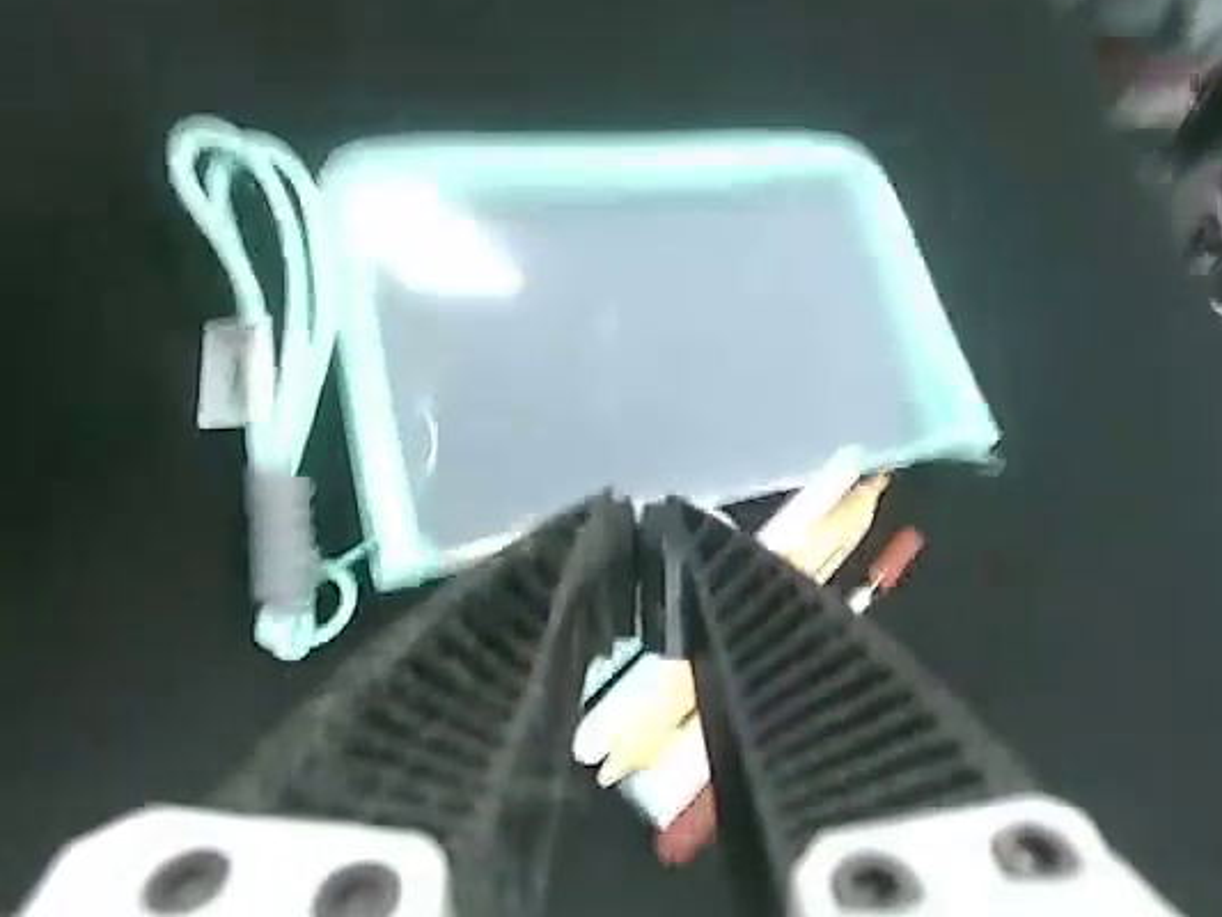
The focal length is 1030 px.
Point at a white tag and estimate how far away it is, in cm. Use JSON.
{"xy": [235, 395], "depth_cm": 29.8}
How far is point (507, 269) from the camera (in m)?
0.35
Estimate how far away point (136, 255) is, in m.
0.30
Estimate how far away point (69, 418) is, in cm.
27.9
